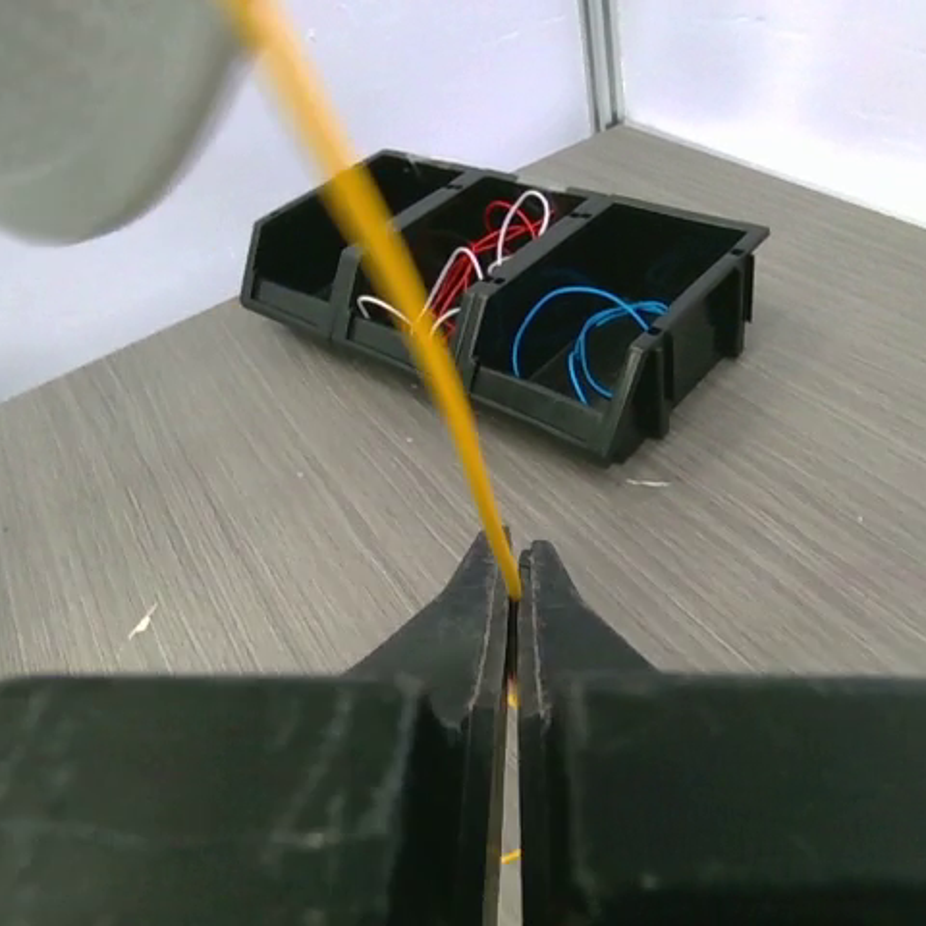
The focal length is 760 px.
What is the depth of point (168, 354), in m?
0.618
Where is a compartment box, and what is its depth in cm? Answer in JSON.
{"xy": [591, 375], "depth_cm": 50.2}
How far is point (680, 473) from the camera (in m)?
0.431
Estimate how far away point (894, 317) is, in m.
0.501
